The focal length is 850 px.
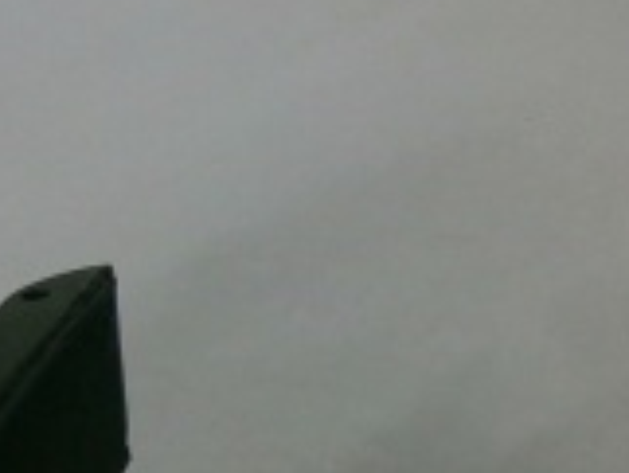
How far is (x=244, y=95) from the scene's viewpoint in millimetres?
181

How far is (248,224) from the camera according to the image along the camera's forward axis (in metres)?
0.16

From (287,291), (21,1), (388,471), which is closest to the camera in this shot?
(388,471)

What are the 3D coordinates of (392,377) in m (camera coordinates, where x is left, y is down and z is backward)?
(-0.013, 0.024, -0.141)

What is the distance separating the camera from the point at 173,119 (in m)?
0.18

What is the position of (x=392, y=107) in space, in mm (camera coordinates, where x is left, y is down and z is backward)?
(-16, -26, -174)

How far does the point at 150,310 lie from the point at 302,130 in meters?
0.05

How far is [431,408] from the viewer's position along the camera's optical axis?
13.7 cm

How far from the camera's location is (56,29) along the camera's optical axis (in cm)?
20.1

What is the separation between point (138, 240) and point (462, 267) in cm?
6.2

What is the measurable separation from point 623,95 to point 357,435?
8.7cm

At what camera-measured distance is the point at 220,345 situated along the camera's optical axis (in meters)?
0.15

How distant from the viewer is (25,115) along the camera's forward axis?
18.7cm

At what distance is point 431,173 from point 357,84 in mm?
29

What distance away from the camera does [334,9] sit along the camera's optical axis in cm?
19.3

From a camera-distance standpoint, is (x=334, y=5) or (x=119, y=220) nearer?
(x=119, y=220)

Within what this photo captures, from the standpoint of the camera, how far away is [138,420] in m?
0.14

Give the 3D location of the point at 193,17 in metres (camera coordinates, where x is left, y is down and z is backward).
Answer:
(0.028, -0.050, -0.197)

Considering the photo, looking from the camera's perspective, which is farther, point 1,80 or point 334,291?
point 1,80

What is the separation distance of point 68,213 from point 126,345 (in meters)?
0.03

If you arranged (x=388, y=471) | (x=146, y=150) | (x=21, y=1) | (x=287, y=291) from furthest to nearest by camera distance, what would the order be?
(x=21, y=1) → (x=146, y=150) → (x=287, y=291) → (x=388, y=471)
